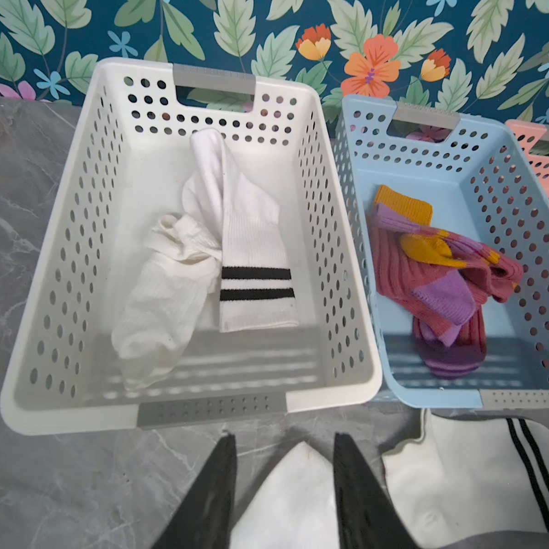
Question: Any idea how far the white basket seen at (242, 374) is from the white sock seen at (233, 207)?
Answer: 13.4 centimetres.

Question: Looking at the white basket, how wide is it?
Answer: 20.7 centimetres.

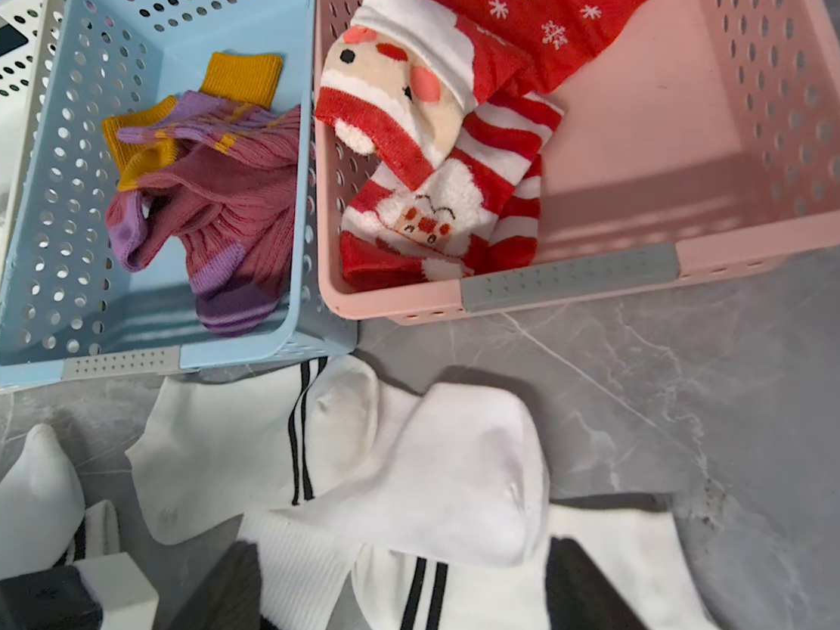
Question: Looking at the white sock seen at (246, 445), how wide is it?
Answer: 7.7 centimetres.

